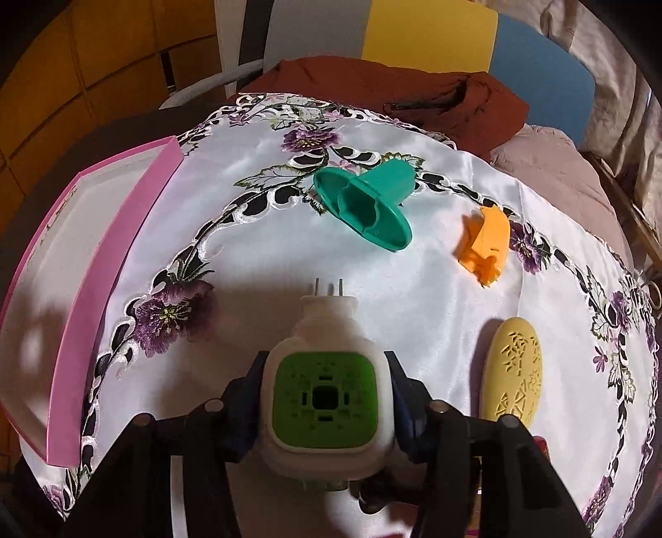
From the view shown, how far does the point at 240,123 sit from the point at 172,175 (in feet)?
0.380

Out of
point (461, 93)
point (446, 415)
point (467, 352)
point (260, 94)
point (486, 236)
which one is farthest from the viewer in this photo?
point (461, 93)

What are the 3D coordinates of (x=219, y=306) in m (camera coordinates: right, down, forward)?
(-0.059, 0.010, 0.134)

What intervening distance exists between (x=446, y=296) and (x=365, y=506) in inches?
5.03

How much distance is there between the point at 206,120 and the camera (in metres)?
0.272

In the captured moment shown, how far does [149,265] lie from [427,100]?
0.568 meters

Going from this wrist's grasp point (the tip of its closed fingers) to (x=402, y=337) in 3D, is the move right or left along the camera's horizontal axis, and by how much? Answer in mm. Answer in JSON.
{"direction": "right", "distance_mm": 41}

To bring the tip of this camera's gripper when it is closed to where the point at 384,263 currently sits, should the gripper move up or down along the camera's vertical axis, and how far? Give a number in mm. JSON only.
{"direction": "up", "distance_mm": 52}

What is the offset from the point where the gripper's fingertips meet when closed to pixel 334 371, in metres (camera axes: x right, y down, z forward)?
(0.002, -0.009, -0.047)

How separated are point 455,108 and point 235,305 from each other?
1.613ft

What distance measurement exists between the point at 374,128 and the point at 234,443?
1.021ft

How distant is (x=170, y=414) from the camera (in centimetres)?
10.1

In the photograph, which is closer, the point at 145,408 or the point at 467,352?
the point at 145,408

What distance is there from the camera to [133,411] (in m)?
0.098

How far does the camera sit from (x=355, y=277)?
148 millimetres

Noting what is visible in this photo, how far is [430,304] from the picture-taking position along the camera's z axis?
0.142 metres

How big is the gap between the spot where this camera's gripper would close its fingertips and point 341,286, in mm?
42

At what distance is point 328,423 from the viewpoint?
7.2 cm

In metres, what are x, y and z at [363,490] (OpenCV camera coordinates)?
(0.017, 0.093, 0.090)

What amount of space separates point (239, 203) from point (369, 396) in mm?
161

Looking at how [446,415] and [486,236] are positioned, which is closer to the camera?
[446,415]

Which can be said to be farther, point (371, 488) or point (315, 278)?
point (315, 278)

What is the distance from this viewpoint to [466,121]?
0.345 m

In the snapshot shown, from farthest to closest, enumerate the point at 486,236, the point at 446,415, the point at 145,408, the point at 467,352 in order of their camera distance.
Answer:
the point at 486,236, the point at 467,352, the point at 145,408, the point at 446,415

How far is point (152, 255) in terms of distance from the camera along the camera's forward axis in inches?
6.08

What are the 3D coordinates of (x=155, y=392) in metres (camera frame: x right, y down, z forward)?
(-0.091, 0.056, 0.106)

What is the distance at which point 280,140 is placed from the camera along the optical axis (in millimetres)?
230
